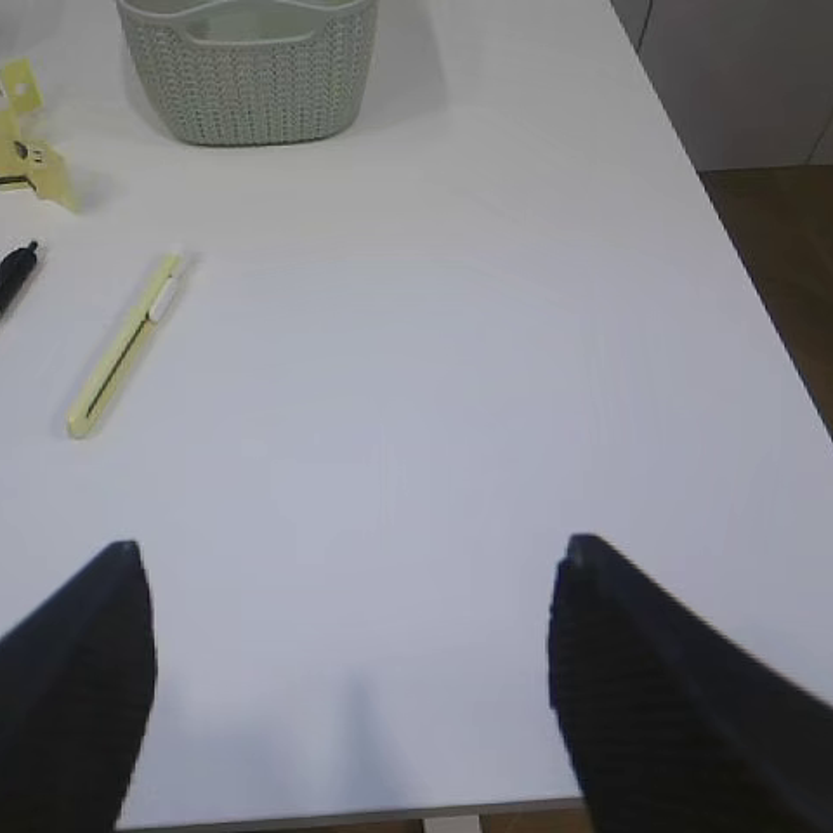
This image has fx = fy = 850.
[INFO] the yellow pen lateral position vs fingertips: left: 9.0 cm
